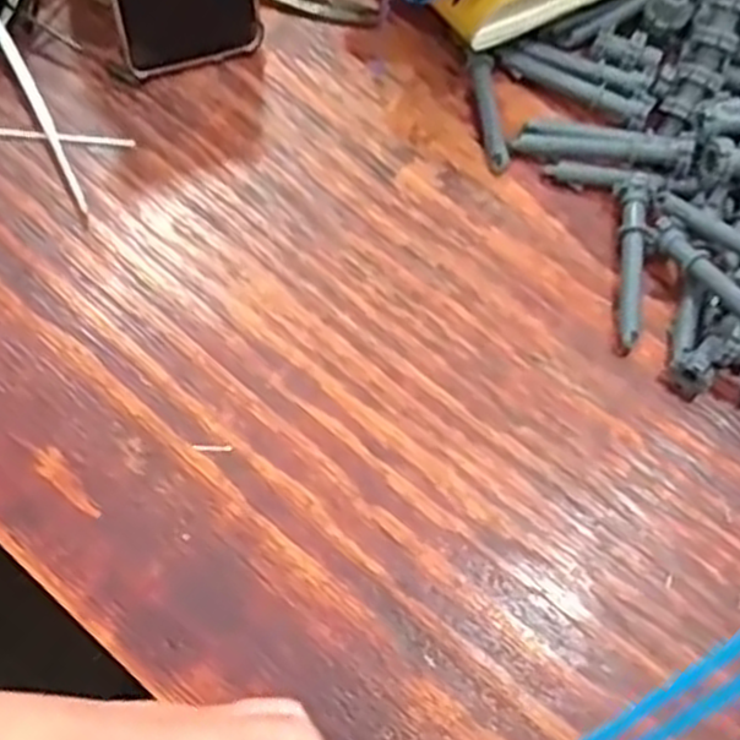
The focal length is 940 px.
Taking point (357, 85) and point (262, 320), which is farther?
point (357, 85)

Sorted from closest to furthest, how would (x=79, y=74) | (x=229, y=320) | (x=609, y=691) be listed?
(x=609, y=691) → (x=229, y=320) → (x=79, y=74)

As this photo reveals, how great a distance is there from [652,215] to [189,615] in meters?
0.315

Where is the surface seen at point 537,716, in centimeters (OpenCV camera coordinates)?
(7.5, 15.8, 41.6)

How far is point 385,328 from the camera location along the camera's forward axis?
0.489 metres

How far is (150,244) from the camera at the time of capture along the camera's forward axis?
502 millimetres

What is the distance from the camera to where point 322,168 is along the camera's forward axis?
1.746 feet

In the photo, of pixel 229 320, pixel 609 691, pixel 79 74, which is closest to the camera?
pixel 609 691

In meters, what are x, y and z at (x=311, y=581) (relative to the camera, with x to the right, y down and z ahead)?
(-0.028, 0.100, 0.429)

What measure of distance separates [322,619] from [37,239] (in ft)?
0.805

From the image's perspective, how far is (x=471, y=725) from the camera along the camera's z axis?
40.8 centimetres

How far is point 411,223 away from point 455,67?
0.348 feet

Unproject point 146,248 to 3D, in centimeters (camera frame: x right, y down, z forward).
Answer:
(-11.9, -6.1, 50.0)

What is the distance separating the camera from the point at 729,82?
0.556 m

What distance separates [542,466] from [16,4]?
390 millimetres

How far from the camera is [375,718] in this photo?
15.81 inches

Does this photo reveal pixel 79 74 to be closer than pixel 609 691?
No

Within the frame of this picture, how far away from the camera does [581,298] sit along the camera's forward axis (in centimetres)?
51.2

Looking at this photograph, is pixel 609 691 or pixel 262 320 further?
pixel 262 320

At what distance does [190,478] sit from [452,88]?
0.893 ft

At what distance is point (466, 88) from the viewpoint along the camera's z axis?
56.1 cm

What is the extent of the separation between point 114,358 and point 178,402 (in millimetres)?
40

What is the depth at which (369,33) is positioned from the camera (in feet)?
1.871
